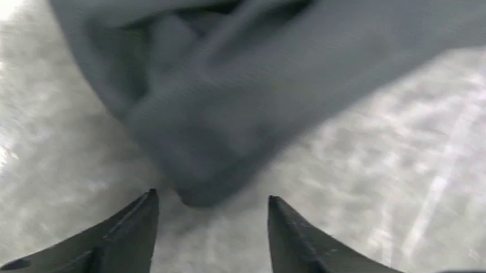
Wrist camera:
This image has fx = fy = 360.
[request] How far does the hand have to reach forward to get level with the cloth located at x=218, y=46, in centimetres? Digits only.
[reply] 2.0
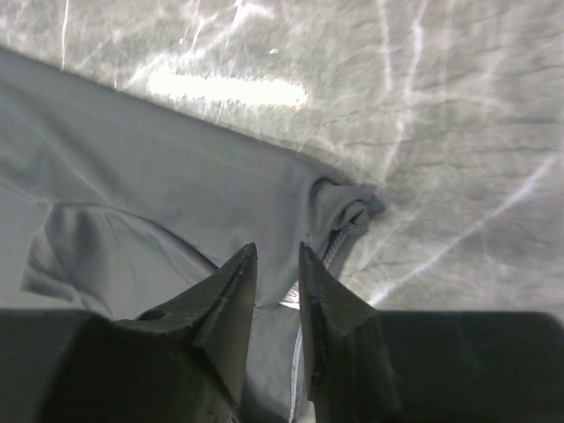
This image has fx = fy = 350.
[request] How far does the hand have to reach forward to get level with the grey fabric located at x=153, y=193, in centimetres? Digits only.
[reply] 7.4
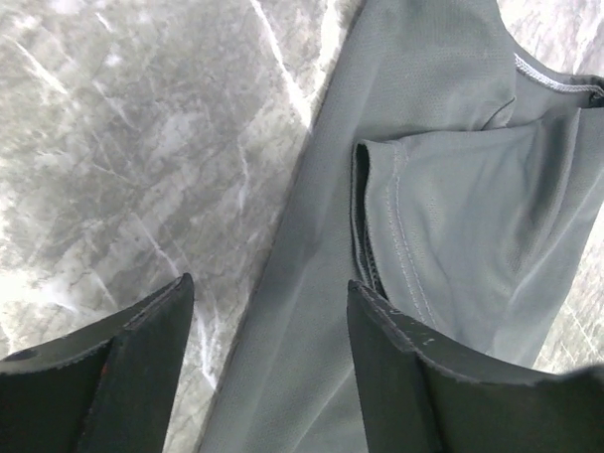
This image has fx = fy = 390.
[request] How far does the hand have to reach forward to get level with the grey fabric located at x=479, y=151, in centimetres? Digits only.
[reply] 7.3
